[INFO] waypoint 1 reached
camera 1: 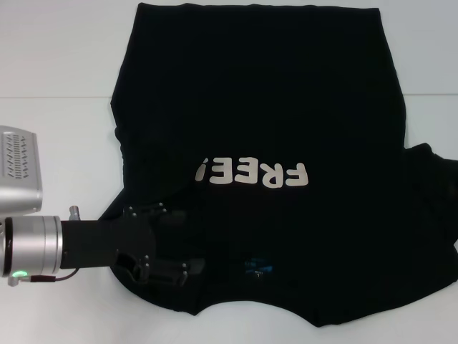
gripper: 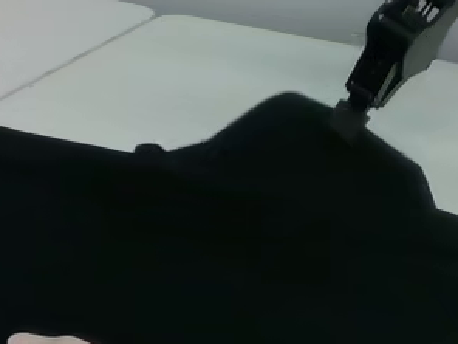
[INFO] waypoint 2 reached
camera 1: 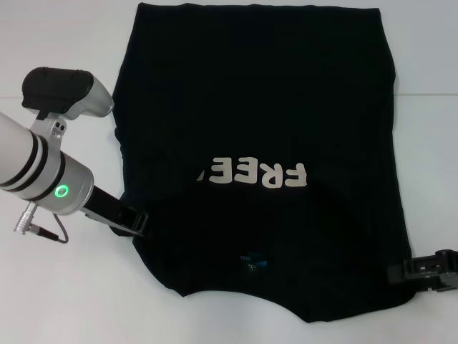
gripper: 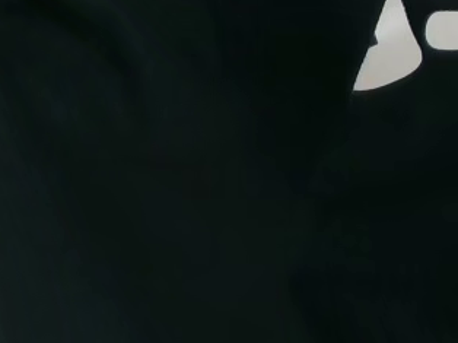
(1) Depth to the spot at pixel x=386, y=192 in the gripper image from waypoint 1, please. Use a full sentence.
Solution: The distance from the camera to the spot at pixel x=386, y=192 in the gripper image from waypoint 1 comes out to 21.1 inches.
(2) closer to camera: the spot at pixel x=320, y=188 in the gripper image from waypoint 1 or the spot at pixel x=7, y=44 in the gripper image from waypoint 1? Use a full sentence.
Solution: Weighing the spot at pixel x=320, y=188 in the gripper image from waypoint 1 against the spot at pixel x=7, y=44 in the gripper image from waypoint 1 for camera distance, the nearer is the spot at pixel x=320, y=188 in the gripper image from waypoint 1.
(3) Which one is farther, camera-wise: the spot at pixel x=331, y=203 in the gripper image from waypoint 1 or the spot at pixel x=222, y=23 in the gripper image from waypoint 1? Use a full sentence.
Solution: Comparing how far the spot at pixel x=331, y=203 in the gripper image from waypoint 1 and the spot at pixel x=222, y=23 in the gripper image from waypoint 1 are from the camera, the farther is the spot at pixel x=222, y=23 in the gripper image from waypoint 1.
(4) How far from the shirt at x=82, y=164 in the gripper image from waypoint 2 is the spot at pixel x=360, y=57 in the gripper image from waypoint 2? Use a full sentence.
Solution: The straight-line distance between the spot at pixel x=360, y=57 in the gripper image from waypoint 2 and the shirt at x=82, y=164 in the gripper image from waypoint 2 is 3.8 inches.
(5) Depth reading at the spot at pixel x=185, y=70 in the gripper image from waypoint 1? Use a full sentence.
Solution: Judging by eye, the spot at pixel x=185, y=70 in the gripper image from waypoint 1 is 28.7 inches from the camera.
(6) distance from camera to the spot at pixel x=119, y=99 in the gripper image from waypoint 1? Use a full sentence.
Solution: The depth of the spot at pixel x=119, y=99 in the gripper image from waypoint 1 is 25.9 inches.
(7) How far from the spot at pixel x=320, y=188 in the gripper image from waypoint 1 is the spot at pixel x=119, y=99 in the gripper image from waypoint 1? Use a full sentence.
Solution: The vector from the spot at pixel x=119, y=99 in the gripper image from waypoint 1 to the spot at pixel x=320, y=188 in the gripper image from waypoint 1 has a length of 7.4 inches.
